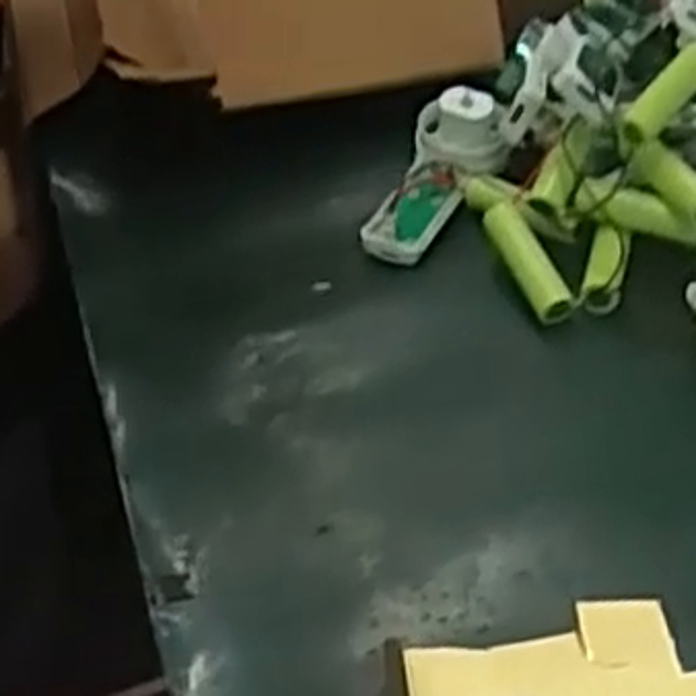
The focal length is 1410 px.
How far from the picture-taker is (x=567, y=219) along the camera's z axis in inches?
21.07

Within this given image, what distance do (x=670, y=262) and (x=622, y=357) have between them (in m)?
0.05

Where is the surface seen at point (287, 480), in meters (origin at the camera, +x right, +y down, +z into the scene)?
(-0.020, 0.044, 0.466)

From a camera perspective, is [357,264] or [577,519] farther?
[357,264]

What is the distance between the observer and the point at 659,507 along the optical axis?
0.45m

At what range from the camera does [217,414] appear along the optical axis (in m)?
0.48

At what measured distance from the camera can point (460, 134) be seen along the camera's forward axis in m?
0.58

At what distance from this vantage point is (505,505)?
45.2 cm

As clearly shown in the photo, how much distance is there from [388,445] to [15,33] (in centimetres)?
34.5

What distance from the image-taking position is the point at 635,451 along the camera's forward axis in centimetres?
46.6

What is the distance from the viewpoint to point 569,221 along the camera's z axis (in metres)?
0.54

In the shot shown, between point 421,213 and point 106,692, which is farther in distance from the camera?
point 106,692

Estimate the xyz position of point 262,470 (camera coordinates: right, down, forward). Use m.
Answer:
(-0.028, 0.041, 0.472)

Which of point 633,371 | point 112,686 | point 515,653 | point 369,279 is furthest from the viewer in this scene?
point 112,686

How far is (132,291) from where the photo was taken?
549 mm

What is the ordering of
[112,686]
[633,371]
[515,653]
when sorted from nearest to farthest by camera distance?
[515,653] < [633,371] < [112,686]

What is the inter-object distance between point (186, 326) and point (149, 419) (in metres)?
0.04

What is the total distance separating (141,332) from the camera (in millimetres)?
532

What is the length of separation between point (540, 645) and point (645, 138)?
0.21m

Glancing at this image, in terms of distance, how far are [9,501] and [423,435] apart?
0.856ft

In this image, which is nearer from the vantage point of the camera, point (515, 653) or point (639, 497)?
point (515, 653)

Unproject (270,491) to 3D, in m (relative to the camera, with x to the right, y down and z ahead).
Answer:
(-0.025, 0.047, 0.464)

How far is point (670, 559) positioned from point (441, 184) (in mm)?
195
